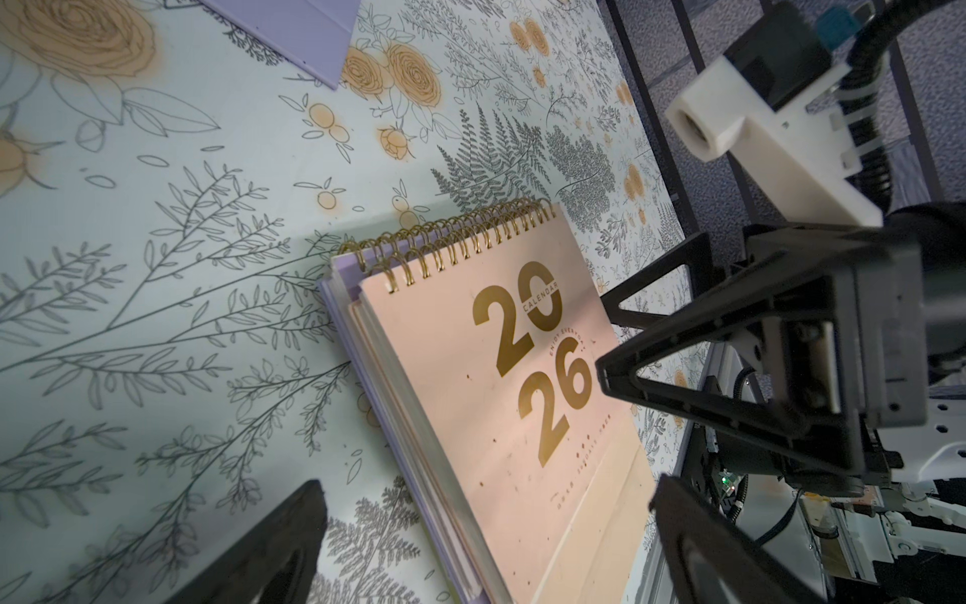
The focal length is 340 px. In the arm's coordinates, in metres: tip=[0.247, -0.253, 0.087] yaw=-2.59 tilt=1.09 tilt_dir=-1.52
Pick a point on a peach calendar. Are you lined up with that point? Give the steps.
Peach calendar: pixel (521, 419)
Where the gripper would land if lowered vertically: (374, 482)
Offset right in the image ≈ 0.047 m
Offset up in the image ≈ 0.024 m
Image right, in the arm's axes = (cos(yaw), sin(yaw)) = (cos(-2.59), sin(-2.59)) = (-0.852, -0.524)
Image up, in the arm's axes = (-sin(yaw), cos(yaw)) = (0.524, -0.852)
Move = offset right × image right + offset up × image up = 0.047 × (-0.852, -0.524) + 0.024 × (0.524, -0.852) = (-0.027, -0.045) m
Goal = tip + move = (0.247, -0.253) + (-0.027, -0.045) = (0.220, -0.298) m
Distance to move = √((-0.027)² + (-0.045)²) = 0.052 m
Lined up (within 0.02 m)? 0.052 ≥ 0.02, so no
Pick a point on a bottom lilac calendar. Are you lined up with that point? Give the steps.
Bottom lilac calendar: pixel (340, 293)
Where the gripper would land if lowered vertically: (374, 482)
Offset right in the image ≈ -0.035 m
Offset up in the image ≈ 0.061 m
Image right, in the arm's axes = (cos(yaw), sin(yaw)) = (cos(-2.59), sin(-2.59)) = (-0.852, -0.524)
Image up, in the arm's axes = (-sin(yaw), cos(yaw)) = (0.524, -0.852)
Move = offset right × image right + offset up × image up = -0.035 × (-0.852, -0.524) + 0.061 × (0.524, -0.852) = (0.062, -0.034) m
Goal = tip + move = (0.247, -0.253) + (0.062, -0.034) = (0.309, -0.287) m
Distance to move = √(0.062² + (-0.034)²) = 0.071 m
Lined up (within 0.02 m)? 0.071 ≥ 0.02, so no
